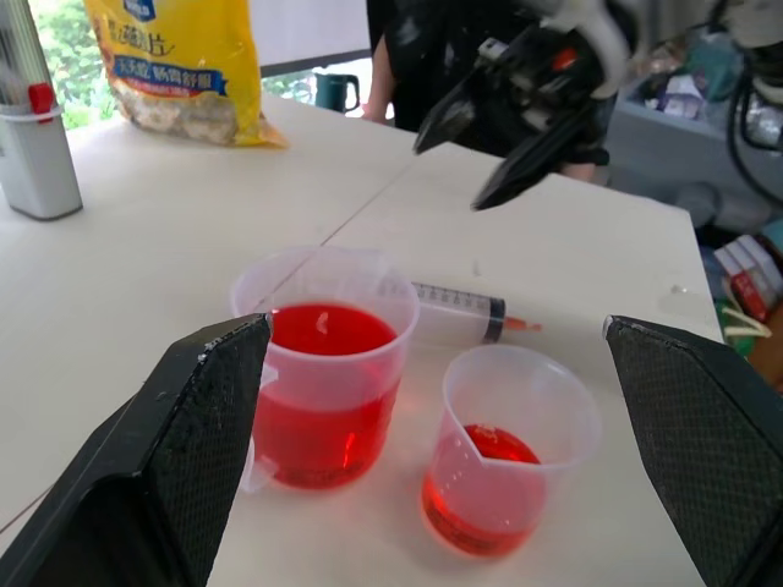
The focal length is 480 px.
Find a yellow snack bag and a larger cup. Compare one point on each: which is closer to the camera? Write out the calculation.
Yellow snack bag: pixel (184, 72), depth: about 53.6 cm
Larger cup: pixel (520, 424), depth: about 27.2 cm
Compare the depths: 27.2 < 53.6
Answer: larger cup
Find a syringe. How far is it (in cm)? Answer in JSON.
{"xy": [458, 318], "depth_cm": 37.1}
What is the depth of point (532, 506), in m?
0.23
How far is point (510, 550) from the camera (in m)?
0.26
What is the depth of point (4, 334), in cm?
32.3
